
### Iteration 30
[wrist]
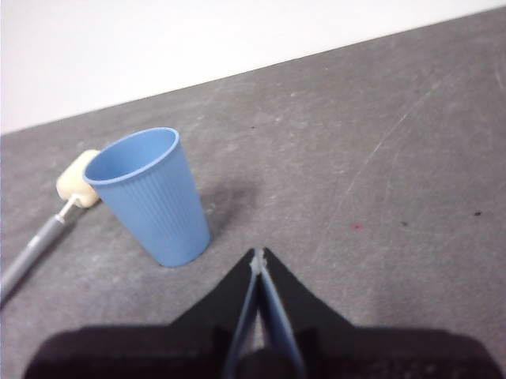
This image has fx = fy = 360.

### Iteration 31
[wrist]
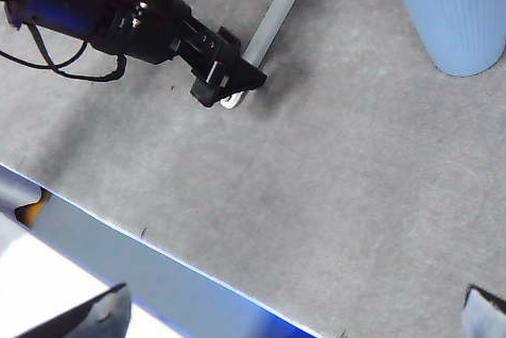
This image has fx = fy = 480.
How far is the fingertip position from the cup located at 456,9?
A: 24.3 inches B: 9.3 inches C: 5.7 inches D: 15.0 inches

B

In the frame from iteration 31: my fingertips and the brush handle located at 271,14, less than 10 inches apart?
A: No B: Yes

A

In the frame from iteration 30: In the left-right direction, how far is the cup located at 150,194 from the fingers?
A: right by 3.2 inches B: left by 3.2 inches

B

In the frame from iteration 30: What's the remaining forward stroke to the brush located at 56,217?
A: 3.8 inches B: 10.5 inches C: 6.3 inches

B

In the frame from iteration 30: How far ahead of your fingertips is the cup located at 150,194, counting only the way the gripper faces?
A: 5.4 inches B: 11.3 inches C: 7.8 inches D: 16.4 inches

A

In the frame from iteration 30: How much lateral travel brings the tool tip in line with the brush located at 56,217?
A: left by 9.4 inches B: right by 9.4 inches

A

